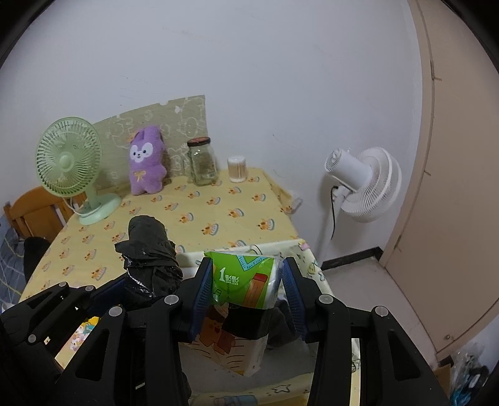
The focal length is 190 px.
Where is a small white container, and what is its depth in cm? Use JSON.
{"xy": [238, 172], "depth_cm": 56.8}
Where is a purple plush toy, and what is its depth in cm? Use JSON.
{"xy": [148, 172], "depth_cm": 52.5}
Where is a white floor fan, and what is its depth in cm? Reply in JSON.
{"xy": [370, 178], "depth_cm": 54.3}
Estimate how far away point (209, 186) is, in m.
0.568
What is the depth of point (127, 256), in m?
0.111
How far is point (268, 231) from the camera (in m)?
0.376
